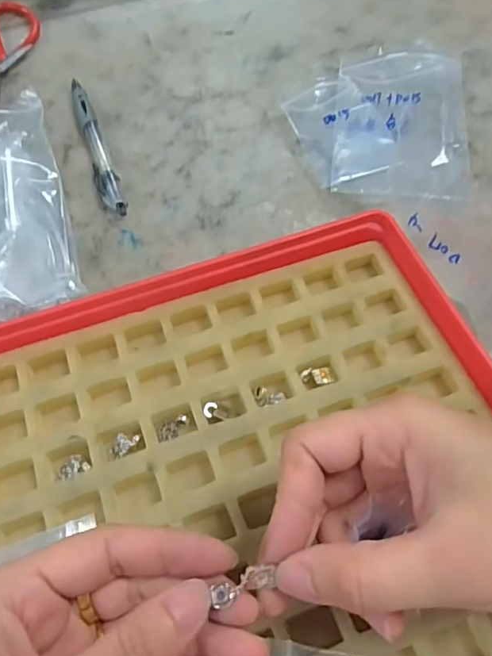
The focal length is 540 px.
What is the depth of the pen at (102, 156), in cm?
36.8
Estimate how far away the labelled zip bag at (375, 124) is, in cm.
37.9
